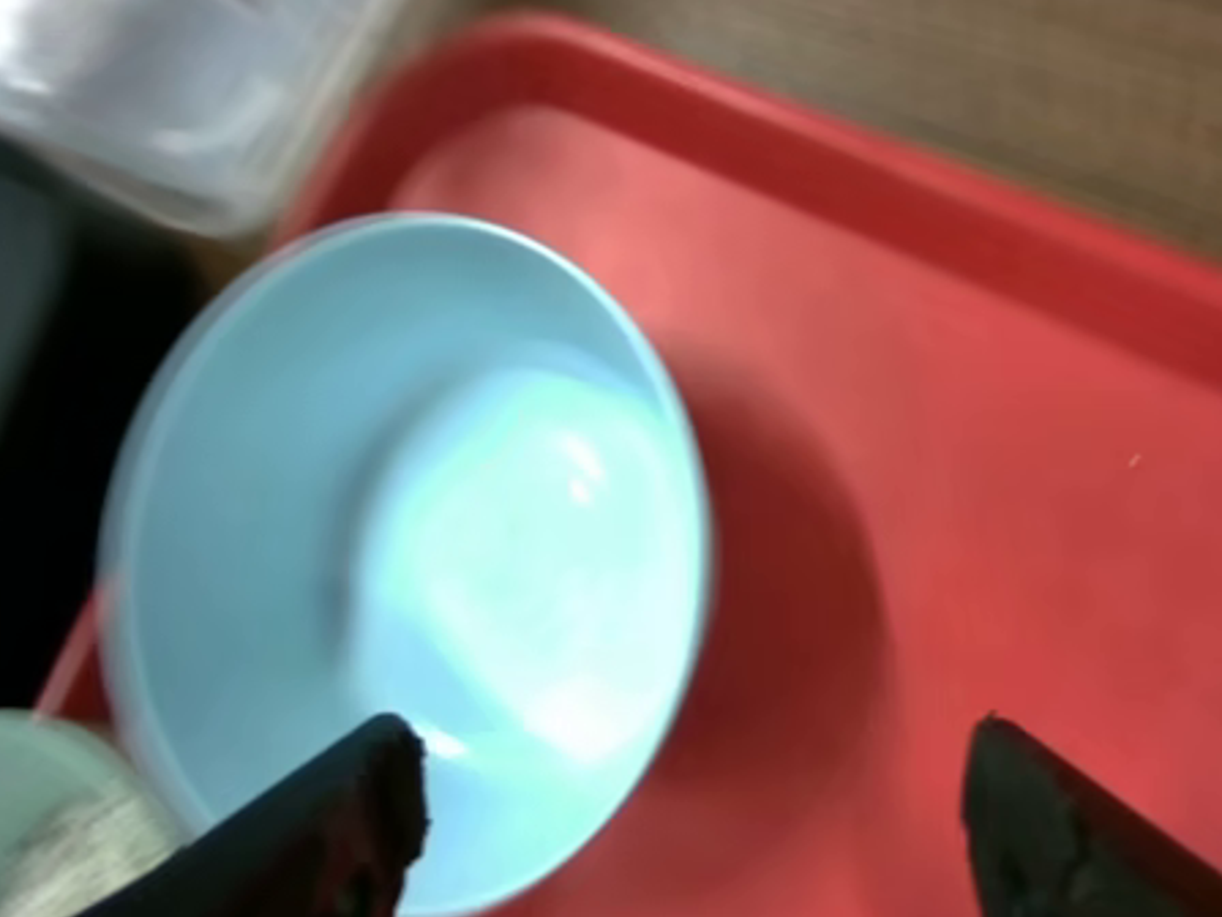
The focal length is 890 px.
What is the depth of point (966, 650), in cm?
16.1
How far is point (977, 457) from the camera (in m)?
0.165
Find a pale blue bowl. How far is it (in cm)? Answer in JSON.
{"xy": [410, 514], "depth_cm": 20.0}
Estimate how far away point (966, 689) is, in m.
0.160
